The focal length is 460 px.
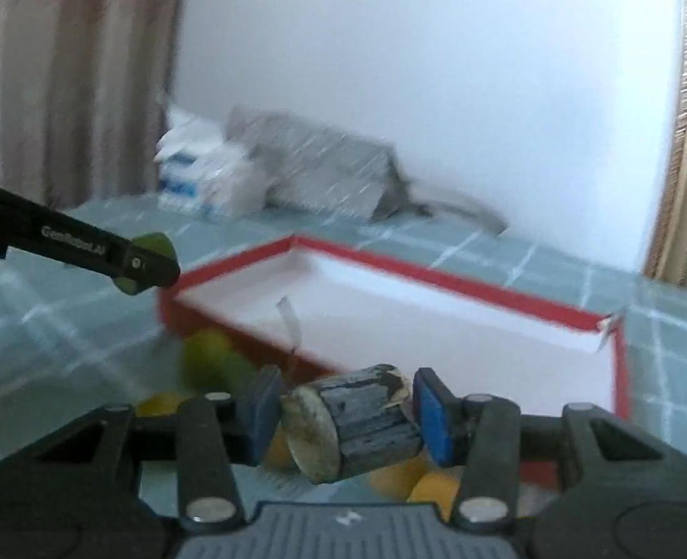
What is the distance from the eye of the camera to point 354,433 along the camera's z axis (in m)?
0.12

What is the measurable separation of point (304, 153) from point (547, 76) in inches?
18.69

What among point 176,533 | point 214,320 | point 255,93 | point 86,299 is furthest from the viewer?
point 255,93

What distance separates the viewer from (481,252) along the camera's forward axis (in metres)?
0.60

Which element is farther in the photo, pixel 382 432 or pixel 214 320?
pixel 214 320

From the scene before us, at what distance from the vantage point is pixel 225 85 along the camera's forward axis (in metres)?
1.11

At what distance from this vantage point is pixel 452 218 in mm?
798

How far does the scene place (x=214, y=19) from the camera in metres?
1.08

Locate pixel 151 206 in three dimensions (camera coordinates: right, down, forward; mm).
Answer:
(-281, -105, 638)

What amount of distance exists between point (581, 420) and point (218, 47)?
1255 millimetres

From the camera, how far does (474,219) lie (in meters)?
0.75

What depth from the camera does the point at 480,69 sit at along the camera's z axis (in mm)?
798

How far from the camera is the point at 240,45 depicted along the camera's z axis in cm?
105.6

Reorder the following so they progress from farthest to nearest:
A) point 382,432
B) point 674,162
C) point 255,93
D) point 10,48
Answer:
1. point 255,93
2. point 10,48
3. point 674,162
4. point 382,432

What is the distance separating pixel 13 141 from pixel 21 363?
87.6 cm

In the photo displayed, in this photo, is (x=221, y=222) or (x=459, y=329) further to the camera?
(x=221, y=222)

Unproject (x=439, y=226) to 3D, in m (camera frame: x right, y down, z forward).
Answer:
(0.146, -0.081, 0.699)

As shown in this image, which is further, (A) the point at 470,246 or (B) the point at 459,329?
(A) the point at 470,246

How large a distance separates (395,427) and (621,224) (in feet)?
2.63

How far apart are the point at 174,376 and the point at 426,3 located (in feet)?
2.82

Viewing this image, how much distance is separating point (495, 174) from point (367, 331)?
600mm

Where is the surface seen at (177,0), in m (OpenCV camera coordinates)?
(-0.481, -0.798, 1.103)

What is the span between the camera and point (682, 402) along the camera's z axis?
0.29 meters
